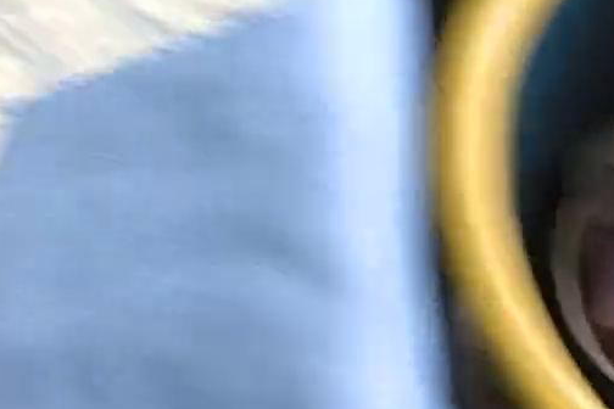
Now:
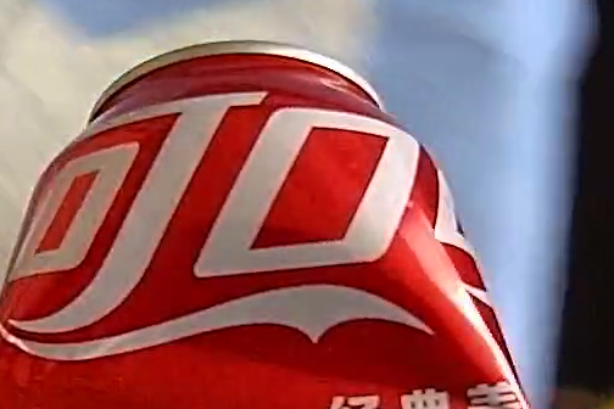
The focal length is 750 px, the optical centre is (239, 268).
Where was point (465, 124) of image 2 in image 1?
out of view
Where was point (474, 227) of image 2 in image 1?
out of view
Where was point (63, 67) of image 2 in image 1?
out of view
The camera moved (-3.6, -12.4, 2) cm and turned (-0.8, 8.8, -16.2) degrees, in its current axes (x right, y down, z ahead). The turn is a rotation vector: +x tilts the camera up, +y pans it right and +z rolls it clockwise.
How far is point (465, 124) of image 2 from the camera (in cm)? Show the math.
In image 1: out of view, so can't triangulate
Depth by eye ≈ 18.4 cm
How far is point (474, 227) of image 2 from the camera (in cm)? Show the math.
In image 1: out of view, so can't triangulate
Depth by eye ≈ 17.5 cm
